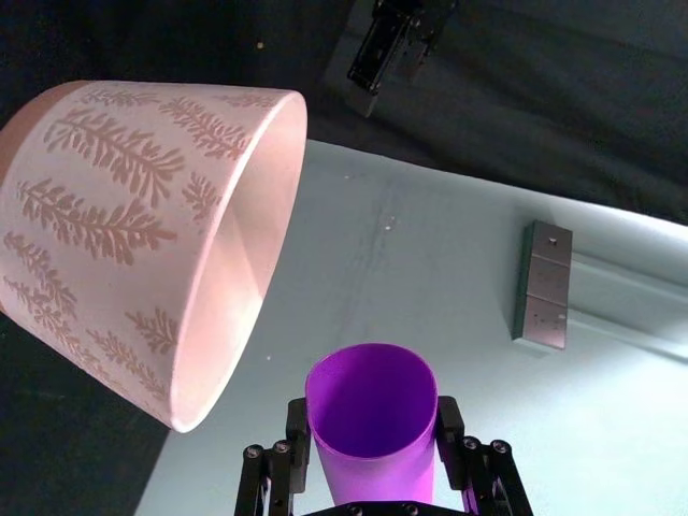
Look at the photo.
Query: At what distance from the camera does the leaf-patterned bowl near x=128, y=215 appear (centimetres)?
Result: 11.0 centimeters
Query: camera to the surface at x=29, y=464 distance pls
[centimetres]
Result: 21.1 centimeters
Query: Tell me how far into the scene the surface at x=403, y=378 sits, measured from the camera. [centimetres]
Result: 16.6 centimeters
